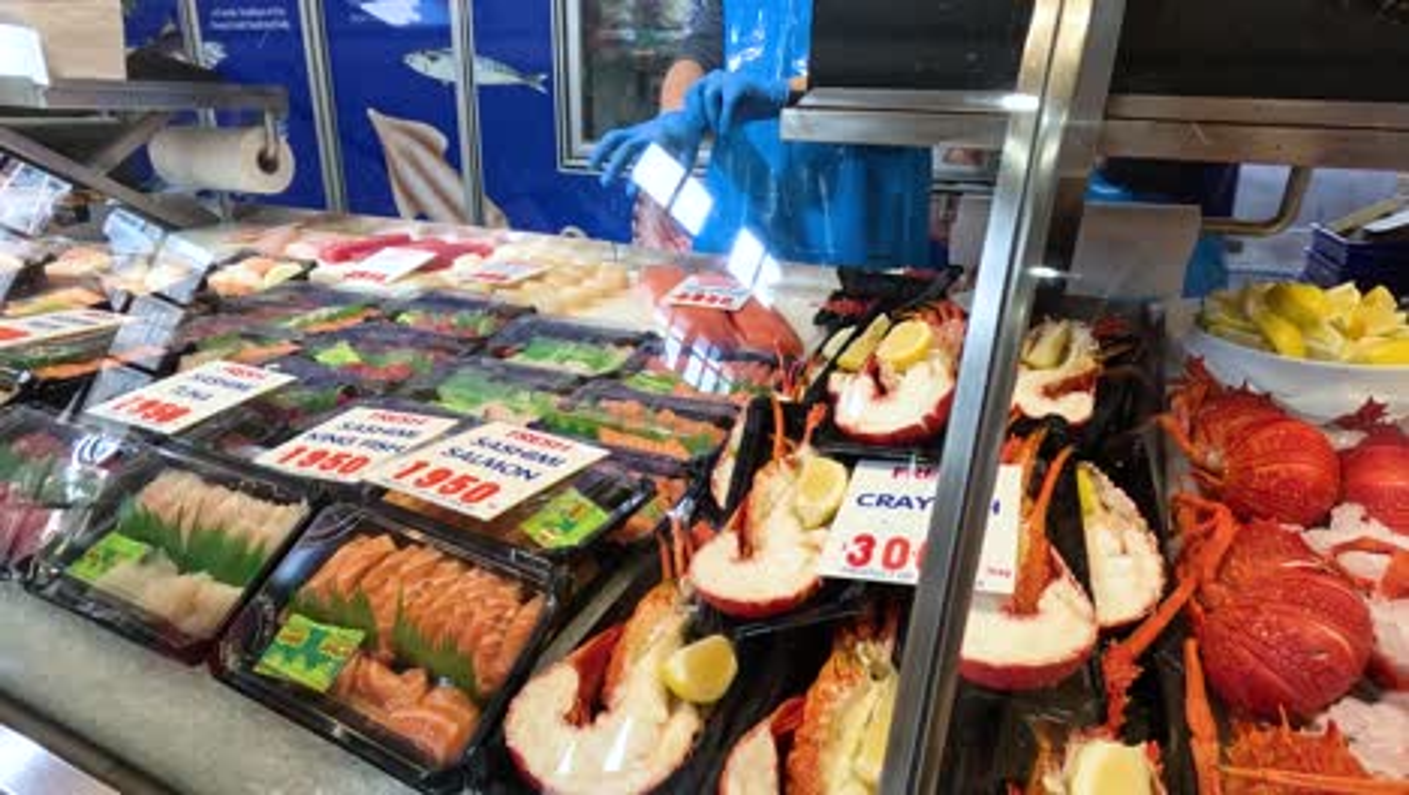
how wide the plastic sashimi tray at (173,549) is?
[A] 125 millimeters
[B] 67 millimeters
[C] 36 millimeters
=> [A] 125 millimeters
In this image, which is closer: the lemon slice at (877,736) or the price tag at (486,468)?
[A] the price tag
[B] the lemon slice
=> [B] the lemon slice
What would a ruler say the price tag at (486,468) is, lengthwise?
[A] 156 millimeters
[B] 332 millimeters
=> [A] 156 millimeters
